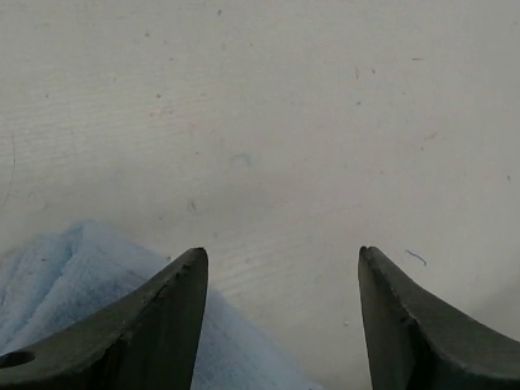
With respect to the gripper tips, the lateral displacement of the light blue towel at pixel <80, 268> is 9 centimeters to the left.
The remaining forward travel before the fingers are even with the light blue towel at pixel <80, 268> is 2 centimeters.
